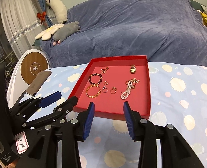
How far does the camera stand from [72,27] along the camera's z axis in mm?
1052

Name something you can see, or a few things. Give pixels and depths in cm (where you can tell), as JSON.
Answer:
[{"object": "brown phone-like slab", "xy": [38, 82], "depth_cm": 48.3}, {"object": "gold watch", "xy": [133, 69], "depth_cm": 33.0}, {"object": "shallow red tray", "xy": [148, 87]}, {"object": "gold bangle", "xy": [93, 91]}, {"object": "dark bead bracelet", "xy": [95, 79]}, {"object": "gold chain", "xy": [104, 70]}]

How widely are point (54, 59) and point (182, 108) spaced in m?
1.349

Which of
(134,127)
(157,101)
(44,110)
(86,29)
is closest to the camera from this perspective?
(134,127)

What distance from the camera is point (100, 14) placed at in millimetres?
959

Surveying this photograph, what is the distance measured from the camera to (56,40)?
1.021 meters

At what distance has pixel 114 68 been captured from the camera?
389 millimetres

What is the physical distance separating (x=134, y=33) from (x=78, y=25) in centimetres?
93.0

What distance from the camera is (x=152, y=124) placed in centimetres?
6.8

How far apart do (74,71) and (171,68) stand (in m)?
0.460

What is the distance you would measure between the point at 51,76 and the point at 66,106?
474mm

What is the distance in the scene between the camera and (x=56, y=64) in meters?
1.144

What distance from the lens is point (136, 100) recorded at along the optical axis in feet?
0.850

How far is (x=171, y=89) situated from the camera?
240mm

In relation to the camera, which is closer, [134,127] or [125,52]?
[134,127]

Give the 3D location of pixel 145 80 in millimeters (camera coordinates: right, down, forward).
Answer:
(146, -10, 295)

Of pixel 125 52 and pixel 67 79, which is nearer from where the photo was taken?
pixel 67 79

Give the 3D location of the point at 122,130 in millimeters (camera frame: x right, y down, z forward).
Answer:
(49, 122, 212)
